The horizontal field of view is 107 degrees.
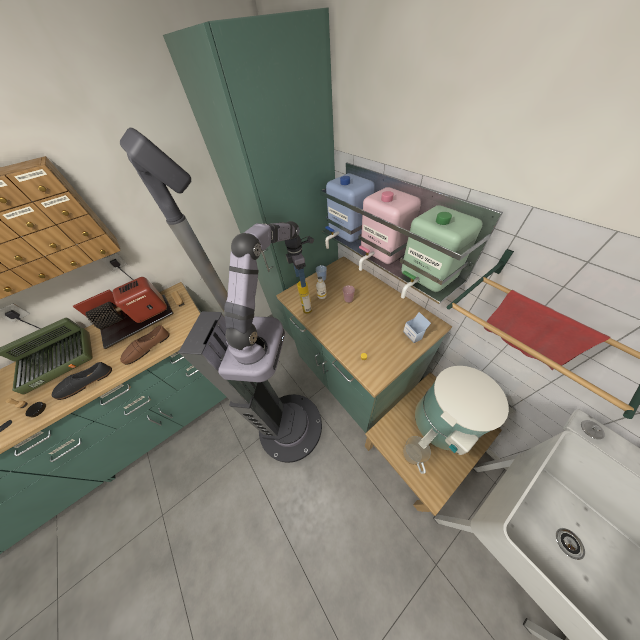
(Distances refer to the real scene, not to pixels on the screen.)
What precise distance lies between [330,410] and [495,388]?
3.741 ft

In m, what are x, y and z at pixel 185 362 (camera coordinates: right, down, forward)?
(-0.834, 0.264, 1.455)

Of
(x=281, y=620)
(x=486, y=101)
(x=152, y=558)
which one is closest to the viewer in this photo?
(x=486, y=101)

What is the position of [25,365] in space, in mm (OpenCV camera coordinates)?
(-1585, 245, 1263)

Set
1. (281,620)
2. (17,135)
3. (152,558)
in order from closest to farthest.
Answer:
(17,135) < (281,620) < (152,558)

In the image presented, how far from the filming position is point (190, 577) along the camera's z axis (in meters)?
1.351

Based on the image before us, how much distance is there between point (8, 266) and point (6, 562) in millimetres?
1907

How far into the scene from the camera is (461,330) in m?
1.201

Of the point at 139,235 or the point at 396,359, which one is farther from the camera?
the point at 139,235

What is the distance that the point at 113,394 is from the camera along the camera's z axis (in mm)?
1277

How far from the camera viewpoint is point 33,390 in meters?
1.229

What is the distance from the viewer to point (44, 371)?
1.225 metres

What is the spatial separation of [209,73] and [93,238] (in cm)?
90.8

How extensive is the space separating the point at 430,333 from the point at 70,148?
1.890 meters

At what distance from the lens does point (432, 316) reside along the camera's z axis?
1286 mm

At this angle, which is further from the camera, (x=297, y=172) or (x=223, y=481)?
(x=223, y=481)

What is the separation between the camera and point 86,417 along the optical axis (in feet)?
4.127

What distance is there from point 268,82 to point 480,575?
253.6cm

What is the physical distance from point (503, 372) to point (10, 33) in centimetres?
235.8

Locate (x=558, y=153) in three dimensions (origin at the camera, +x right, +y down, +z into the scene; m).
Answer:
(0.635, -0.443, 0.624)

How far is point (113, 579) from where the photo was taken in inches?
54.16

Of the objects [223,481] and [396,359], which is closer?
[396,359]

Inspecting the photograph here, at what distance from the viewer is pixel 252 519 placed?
4.881 ft
